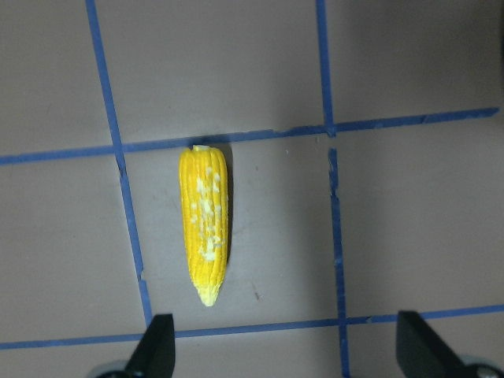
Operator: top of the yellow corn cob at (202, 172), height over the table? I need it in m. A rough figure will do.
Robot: Measured up from the table, the highest point of the yellow corn cob at (202, 172) is at 0.05 m.
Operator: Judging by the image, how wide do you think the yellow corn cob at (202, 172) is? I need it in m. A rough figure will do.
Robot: Measured across, the yellow corn cob at (202, 172) comes to 0.05 m.
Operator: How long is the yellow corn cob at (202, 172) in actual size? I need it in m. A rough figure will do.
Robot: The maximum extent of the yellow corn cob at (202, 172) is roughly 0.18 m.
